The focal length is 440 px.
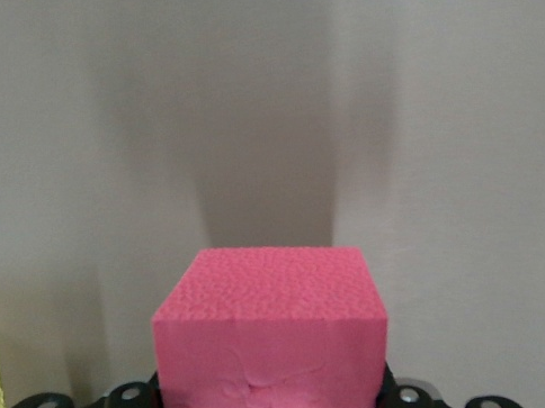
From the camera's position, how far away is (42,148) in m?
0.236

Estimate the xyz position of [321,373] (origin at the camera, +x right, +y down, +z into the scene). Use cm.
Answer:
(1.3, 4.4, 11.2)

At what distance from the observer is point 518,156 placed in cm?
20.2

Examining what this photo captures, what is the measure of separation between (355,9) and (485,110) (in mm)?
78

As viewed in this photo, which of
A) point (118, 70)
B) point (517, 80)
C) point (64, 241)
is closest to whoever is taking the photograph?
point (517, 80)

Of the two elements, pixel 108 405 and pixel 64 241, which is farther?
pixel 64 241

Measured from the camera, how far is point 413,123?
0.674ft

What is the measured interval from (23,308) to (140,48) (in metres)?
0.164

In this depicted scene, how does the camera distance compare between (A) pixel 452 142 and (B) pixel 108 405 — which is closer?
(B) pixel 108 405

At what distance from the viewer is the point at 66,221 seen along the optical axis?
0.245m

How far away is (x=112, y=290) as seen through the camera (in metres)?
0.250

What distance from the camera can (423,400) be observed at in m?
0.110

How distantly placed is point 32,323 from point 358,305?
0.225 m

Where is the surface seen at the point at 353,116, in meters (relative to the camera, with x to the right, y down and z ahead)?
(0.039, -0.042, 0.209)

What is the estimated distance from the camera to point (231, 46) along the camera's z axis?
0.688 ft

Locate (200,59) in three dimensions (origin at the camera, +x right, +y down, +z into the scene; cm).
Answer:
(-3.4, -7.0, 21.3)

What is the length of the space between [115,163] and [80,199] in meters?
0.029

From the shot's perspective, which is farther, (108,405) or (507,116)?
(507,116)

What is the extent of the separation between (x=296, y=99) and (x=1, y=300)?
20.5cm

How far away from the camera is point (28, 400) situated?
0.112 meters

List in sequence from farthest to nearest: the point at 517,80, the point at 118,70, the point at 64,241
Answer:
the point at 64,241 → the point at 118,70 → the point at 517,80

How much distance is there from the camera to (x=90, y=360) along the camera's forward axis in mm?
264

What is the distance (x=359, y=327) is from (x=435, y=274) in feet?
0.428
